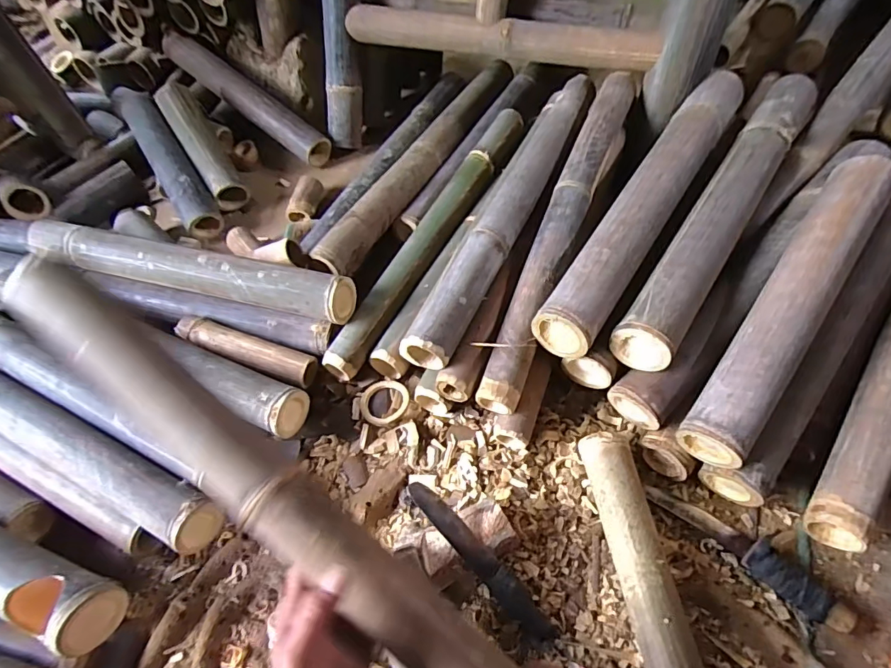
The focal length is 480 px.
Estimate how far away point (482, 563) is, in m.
0.601
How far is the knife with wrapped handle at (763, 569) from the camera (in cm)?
63.5
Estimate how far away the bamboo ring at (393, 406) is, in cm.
76.3
